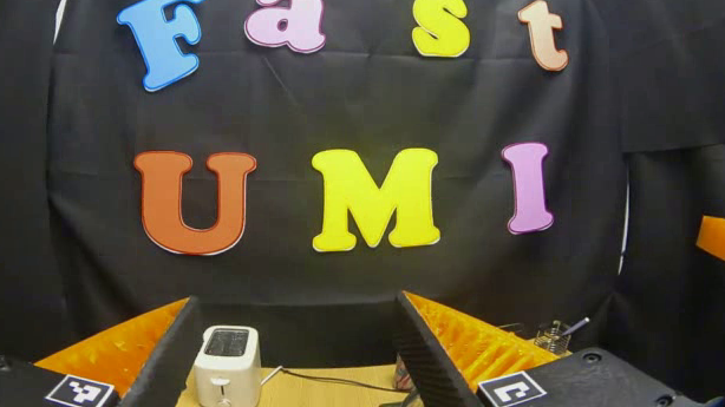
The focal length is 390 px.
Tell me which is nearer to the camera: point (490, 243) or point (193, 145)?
point (193, 145)

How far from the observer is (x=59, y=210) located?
30.00 inches

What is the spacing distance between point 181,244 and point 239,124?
1.254 ft

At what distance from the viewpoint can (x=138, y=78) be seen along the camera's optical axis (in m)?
0.812

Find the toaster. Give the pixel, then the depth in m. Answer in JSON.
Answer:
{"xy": [228, 367], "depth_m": 0.620}

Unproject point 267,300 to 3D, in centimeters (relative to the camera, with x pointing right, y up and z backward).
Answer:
(-23.5, -29.2, -93.2)

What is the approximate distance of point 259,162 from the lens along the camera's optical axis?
0.909 meters

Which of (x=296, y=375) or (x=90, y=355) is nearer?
(x=90, y=355)

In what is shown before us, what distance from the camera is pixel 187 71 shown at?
842 mm

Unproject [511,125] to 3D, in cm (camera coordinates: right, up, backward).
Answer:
(44.0, 23.6, -101.6)

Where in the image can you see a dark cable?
(334, 380)

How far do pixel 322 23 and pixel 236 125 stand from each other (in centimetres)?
39.9

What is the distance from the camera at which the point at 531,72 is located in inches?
39.02

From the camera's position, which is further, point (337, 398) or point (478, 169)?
point (478, 169)

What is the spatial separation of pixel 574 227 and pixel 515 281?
24.5 centimetres

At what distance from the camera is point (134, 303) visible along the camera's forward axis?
85.2 cm

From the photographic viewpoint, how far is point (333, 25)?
91.4 centimetres

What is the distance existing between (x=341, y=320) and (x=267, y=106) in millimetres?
666

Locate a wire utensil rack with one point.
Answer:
[555, 334]

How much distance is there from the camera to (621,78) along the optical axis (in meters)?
0.904
